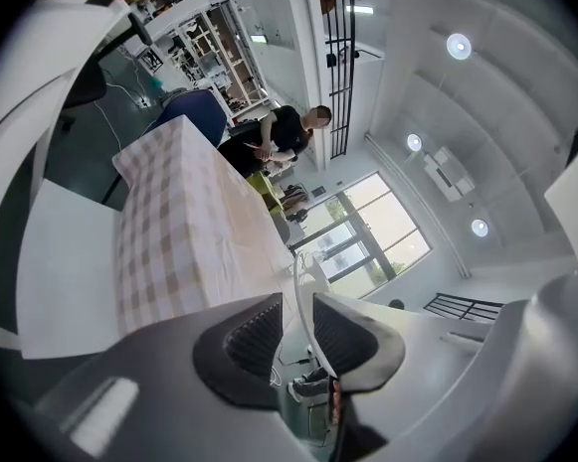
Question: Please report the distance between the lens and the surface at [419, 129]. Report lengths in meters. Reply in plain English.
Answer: The surface at [419, 129] sits about 3.03 m away.

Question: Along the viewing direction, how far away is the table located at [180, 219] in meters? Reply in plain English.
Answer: Around 0.24 m.

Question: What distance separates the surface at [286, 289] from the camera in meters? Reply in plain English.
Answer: About 0.51 m.

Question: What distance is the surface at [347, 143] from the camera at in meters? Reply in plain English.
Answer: Roughly 4.47 m from the viewpoint.

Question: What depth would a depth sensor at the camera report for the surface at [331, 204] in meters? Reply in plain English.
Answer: Maybe 4.82 m.

